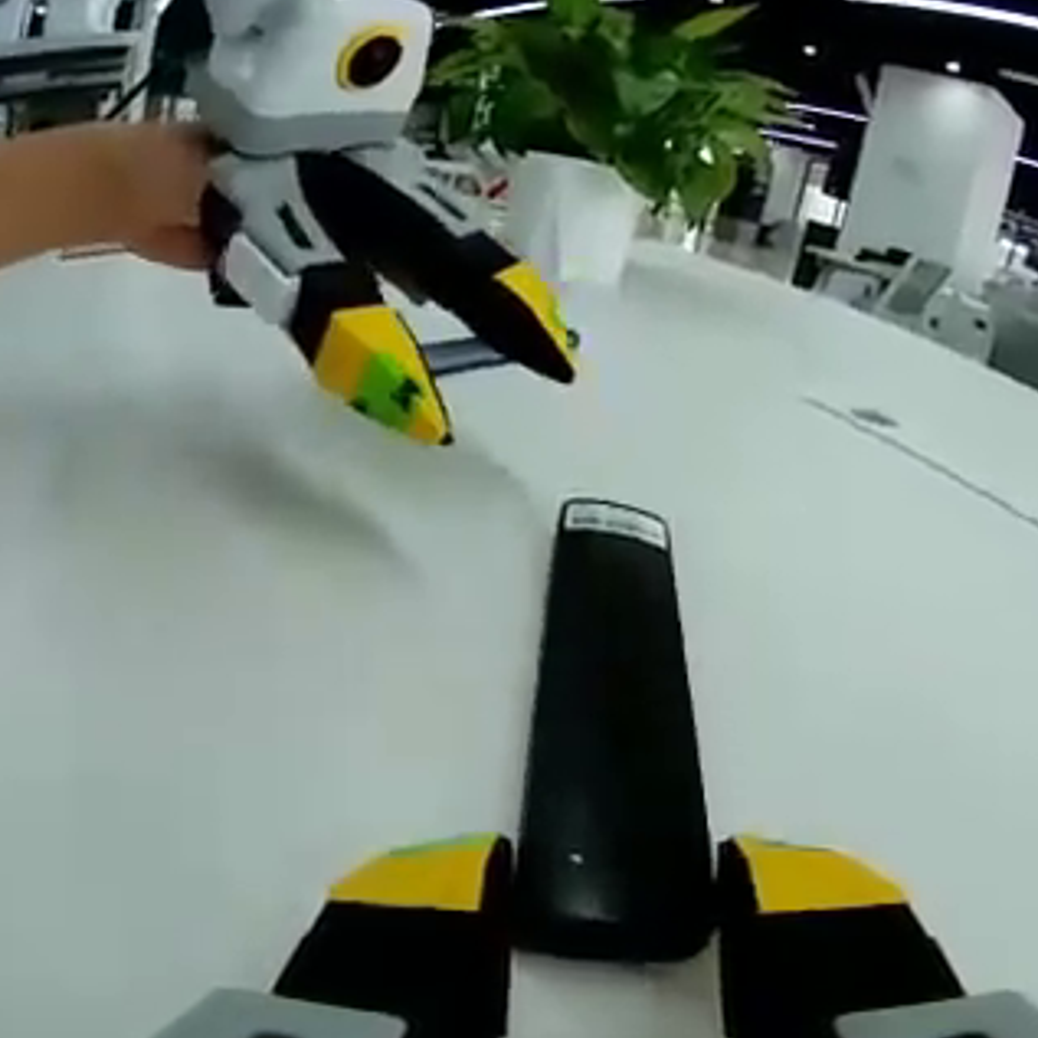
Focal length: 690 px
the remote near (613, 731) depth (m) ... 0.140
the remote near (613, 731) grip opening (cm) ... 3.6
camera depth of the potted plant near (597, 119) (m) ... 0.542
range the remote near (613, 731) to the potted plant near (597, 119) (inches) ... 22.7
